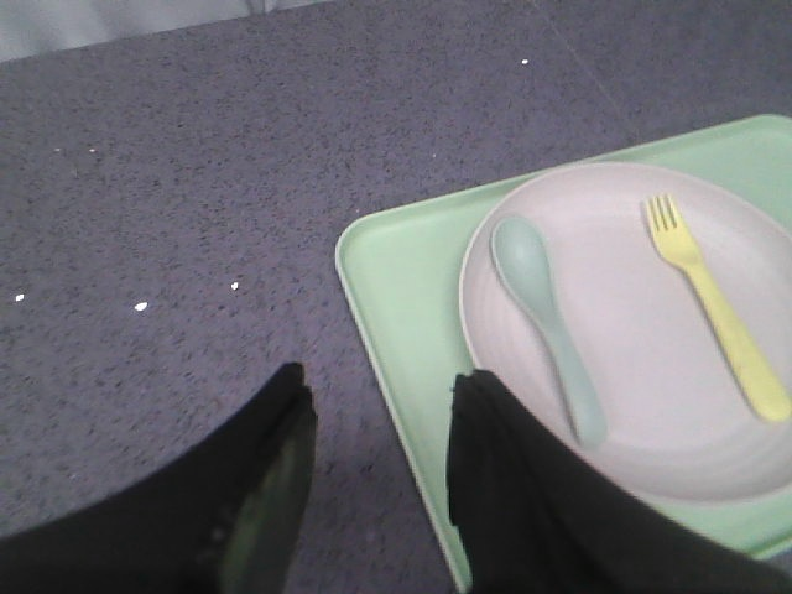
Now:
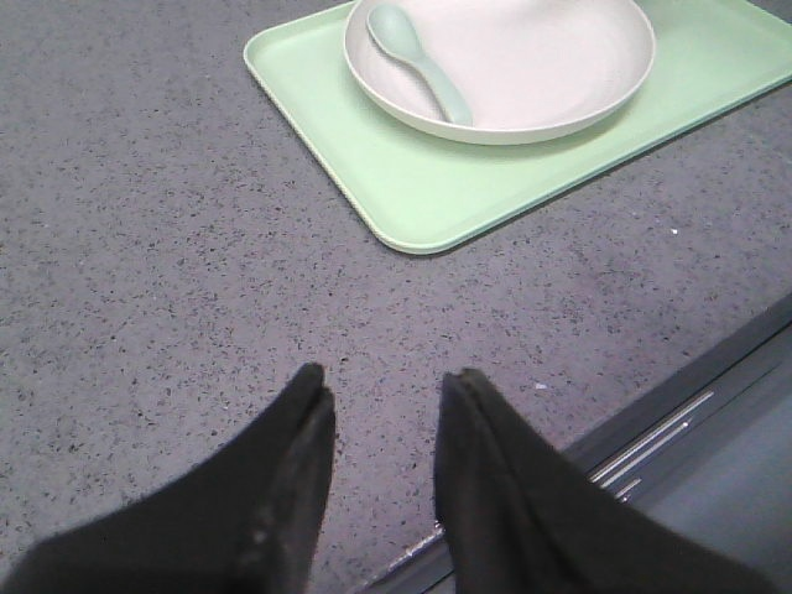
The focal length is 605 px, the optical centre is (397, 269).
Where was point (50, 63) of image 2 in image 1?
[108, 197]
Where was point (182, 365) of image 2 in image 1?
out of view
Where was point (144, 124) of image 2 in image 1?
[204, 329]
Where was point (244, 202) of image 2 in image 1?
hidden
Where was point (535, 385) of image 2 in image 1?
out of view
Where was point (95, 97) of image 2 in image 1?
[154, 268]
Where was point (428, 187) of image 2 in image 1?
hidden
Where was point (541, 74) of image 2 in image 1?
[698, 364]
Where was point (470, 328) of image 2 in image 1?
out of view
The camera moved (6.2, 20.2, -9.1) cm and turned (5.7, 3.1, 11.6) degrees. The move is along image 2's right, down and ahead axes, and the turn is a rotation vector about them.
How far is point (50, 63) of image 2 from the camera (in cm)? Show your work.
In image 1: (108, 197)
Lens distortion: small
Corrected for the turn = (108, 197) rotated by (-5.7, -3.1, -11.6) degrees = (65, 320)
Disparity in y = 320 - 63 = 257 px
Pixels from centre = 320 - 269 = 51 px
Depth = (focal length * move down - pixels from centre * move ahead) / disparity = (605 * 20.2 - 51 * (-9.1)) / 257 = (12221 - (-464.1)) / 257 = 12685.1 / 257 = 49.4 cm
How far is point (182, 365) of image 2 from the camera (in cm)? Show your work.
In image 1: out of view, so can't triangulate
Depth: about 32.0 cm
